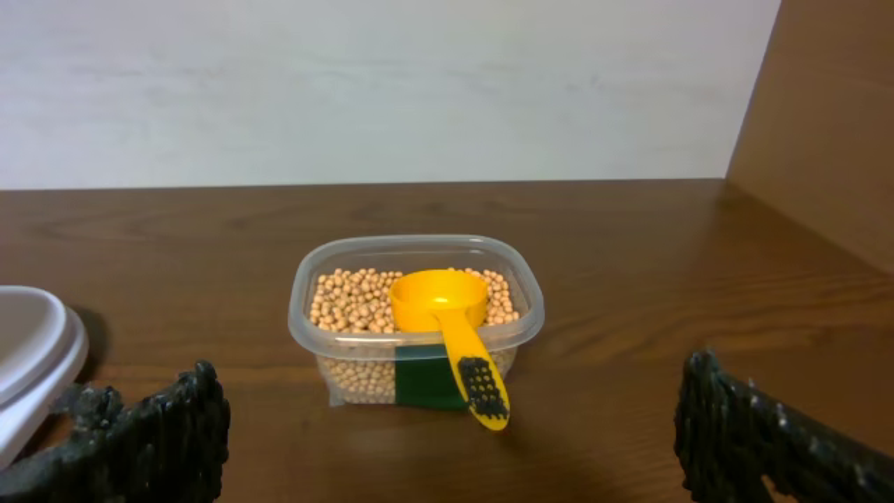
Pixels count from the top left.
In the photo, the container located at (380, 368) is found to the left of the gripper.
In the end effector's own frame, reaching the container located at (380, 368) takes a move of 38 mm to the left, 108 mm down and 147 mm forward.
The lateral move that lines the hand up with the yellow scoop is 3 mm to the left.
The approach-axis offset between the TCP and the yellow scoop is 205 mm.
